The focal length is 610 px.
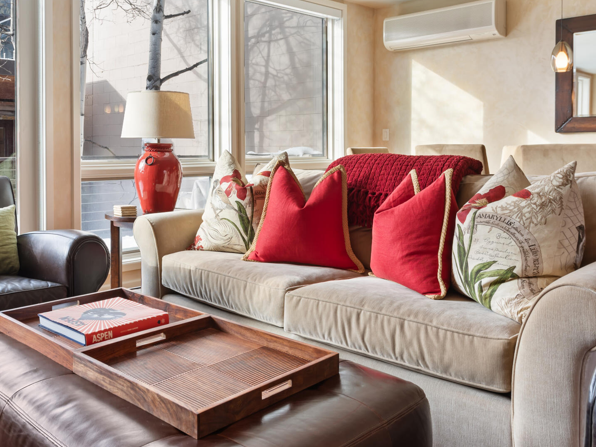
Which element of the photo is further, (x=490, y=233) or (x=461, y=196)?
(x=461, y=196)

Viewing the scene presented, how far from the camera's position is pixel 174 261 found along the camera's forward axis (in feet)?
8.83

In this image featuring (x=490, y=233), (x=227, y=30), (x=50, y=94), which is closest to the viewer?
(x=490, y=233)

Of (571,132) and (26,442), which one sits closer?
(26,442)

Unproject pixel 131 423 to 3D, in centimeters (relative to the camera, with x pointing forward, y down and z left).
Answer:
(116, 38, 32)

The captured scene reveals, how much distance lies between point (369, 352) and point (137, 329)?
0.76m

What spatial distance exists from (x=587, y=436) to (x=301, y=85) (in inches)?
184

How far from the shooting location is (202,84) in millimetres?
4692

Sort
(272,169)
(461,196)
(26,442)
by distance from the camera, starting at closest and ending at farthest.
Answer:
(26,442) → (461,196) → (272,169)

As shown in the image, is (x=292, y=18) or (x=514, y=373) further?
(x=292, y=18)

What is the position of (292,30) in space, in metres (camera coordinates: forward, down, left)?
(5.40, -1.76, 0.05)

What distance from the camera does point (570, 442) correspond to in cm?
159

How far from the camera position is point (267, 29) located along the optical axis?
17.0 ft

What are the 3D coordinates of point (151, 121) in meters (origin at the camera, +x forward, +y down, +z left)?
(3.36, -0.59, 0.84)

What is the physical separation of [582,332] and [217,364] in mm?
860

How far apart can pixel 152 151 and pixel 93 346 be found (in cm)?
212

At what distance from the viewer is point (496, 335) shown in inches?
67.4

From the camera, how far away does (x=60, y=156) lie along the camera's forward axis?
3622 millimetres

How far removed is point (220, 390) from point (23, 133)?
2.90 meters

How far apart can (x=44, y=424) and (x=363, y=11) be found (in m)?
5.42

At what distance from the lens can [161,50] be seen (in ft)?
14.3

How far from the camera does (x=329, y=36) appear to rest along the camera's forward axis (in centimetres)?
570

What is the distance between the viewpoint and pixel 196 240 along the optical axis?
2839 millimetres
